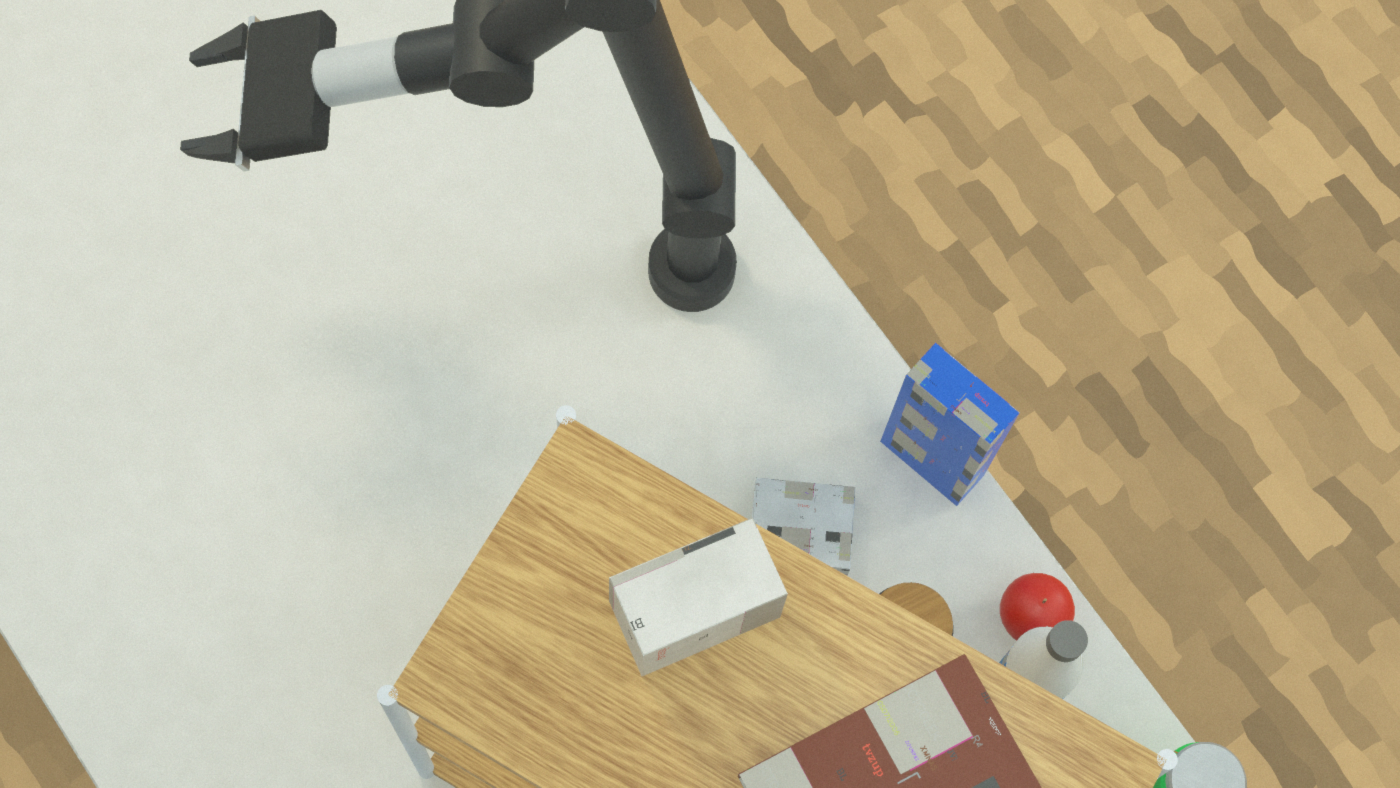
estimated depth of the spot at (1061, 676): 1.81 meters
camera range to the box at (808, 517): 1.99 meters
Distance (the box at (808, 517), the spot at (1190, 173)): 1.07 meters
